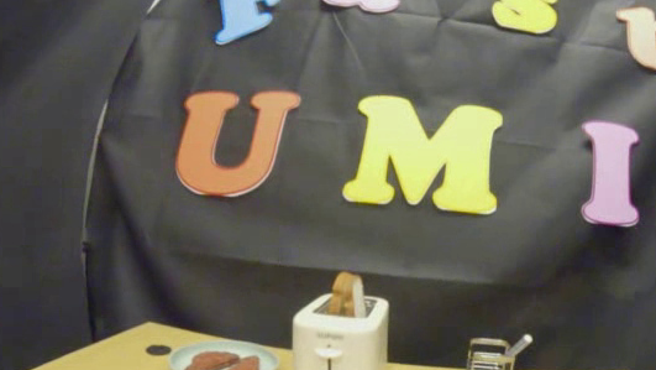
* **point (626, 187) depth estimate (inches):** 30.7
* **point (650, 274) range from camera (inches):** 28.8
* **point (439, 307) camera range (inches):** 31.0
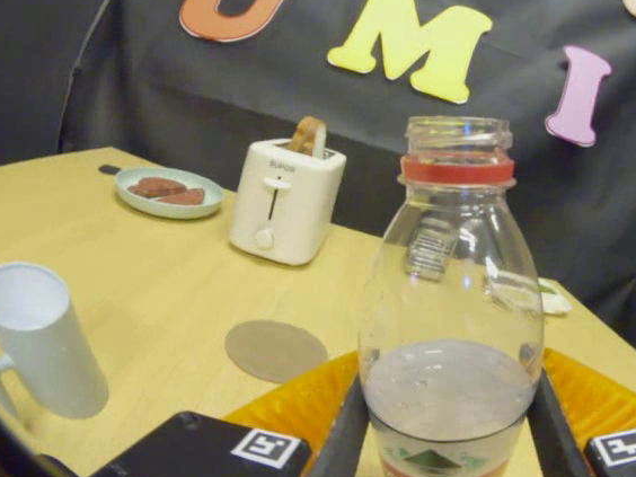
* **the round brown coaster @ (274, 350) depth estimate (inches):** 11.7
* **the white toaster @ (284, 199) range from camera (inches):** 17.4
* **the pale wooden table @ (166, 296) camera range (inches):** 13.5
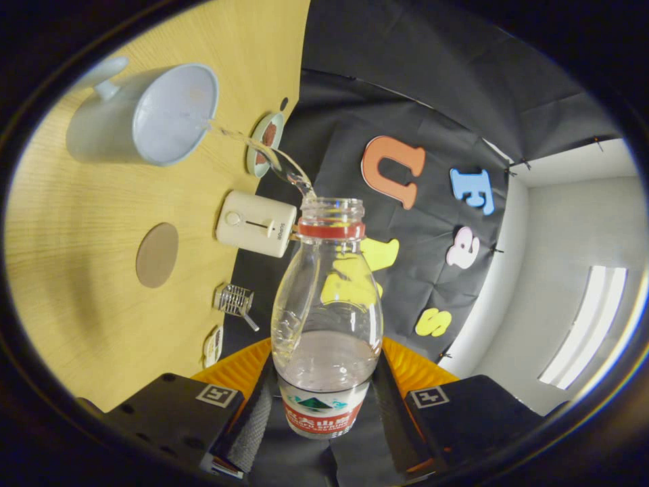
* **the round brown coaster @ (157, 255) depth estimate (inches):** 8.2
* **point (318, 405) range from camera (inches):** 3.5
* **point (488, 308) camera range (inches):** 50.5
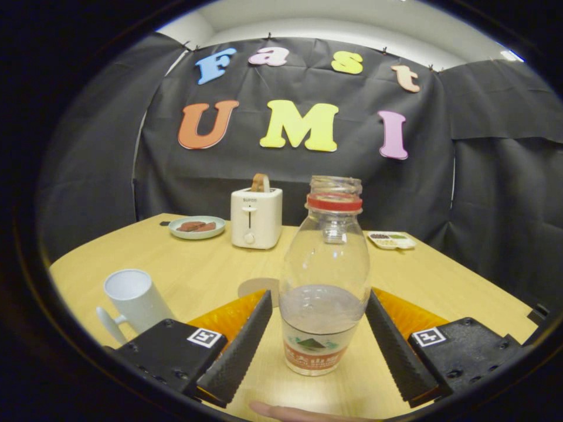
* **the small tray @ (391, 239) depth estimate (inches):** 21.1
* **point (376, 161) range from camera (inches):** 30.5
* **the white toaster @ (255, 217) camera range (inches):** 17.6
